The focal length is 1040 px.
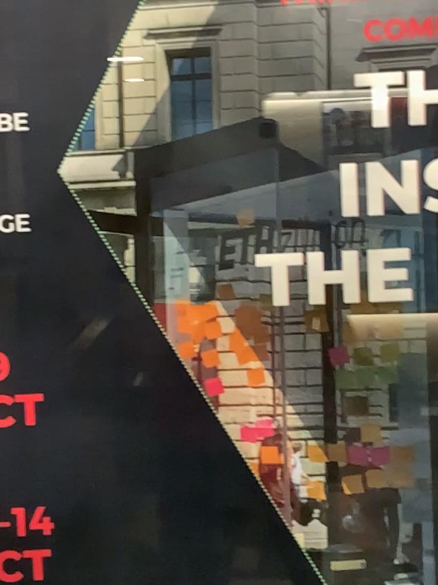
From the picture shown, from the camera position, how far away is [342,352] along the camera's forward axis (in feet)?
3.28

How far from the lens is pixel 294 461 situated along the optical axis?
1016 mm

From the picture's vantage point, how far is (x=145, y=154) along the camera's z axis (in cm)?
98

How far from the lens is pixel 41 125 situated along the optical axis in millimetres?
981

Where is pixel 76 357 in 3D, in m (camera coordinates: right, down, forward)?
(-0.14, 0.06, 1.02)

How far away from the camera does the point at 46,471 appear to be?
1.04m

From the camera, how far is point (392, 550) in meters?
1.03

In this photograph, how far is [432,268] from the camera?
3.22 feet

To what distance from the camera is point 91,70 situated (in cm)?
97

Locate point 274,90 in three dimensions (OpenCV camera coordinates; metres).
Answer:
(0.05, -0.19, 0.96)

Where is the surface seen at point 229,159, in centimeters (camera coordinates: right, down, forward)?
(1, -12, 97)

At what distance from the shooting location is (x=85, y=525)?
41.0 inches
